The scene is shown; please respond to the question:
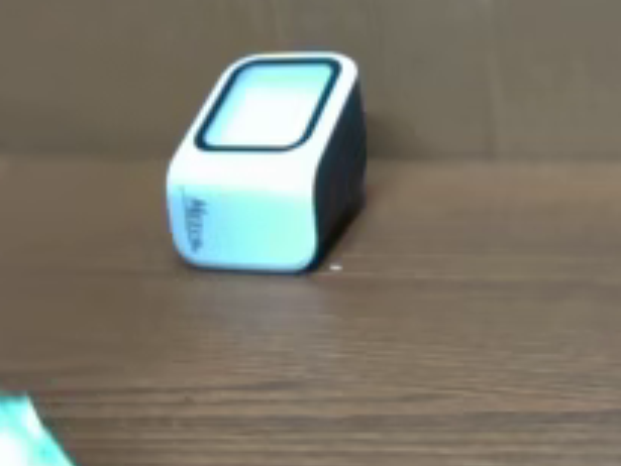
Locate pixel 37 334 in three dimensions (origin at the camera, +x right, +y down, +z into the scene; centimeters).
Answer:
(-13.8, 5.2, 53.6)

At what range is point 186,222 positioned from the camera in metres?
0.55

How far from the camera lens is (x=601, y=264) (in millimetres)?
496

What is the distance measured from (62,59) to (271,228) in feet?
0.98

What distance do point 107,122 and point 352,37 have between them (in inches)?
8.54

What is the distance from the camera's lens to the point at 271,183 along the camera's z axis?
20.67 inches

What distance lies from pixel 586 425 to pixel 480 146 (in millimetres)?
290

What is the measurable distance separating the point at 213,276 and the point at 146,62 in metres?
0.23

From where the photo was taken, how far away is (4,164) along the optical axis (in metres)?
0.78

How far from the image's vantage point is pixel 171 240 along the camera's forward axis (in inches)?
24.12

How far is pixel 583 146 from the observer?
2.013 ft

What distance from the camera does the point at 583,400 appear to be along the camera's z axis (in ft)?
1.32

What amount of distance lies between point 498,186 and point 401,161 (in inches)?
3.31

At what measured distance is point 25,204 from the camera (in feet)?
2.30

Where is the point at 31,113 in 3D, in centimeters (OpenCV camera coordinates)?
(-20.9, -9.3, 78.9)

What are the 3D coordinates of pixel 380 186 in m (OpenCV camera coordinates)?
(0.047, -0.031, 0.631)

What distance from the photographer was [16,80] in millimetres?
778
